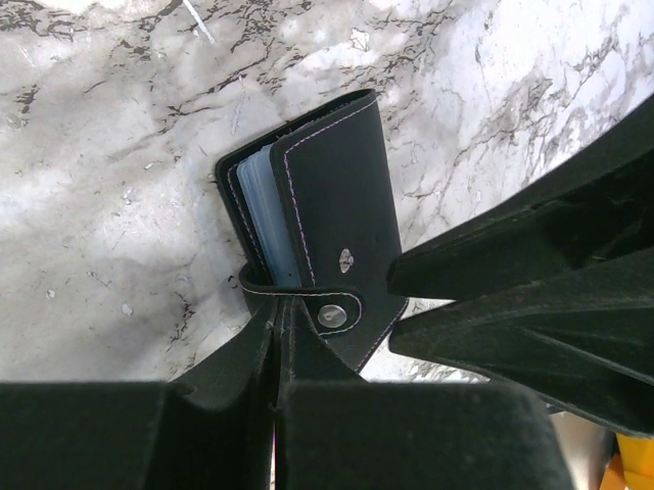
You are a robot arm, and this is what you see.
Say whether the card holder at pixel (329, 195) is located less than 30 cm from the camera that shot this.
Yep
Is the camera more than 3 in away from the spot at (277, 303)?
Yep
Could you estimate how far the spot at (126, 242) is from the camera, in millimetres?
The depth is 136 mm.
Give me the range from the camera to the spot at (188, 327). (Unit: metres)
0.158 m from the camera.
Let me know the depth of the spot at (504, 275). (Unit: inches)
Around 5.9 in.
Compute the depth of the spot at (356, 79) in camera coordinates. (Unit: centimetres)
Estimated at 19.2 cm.
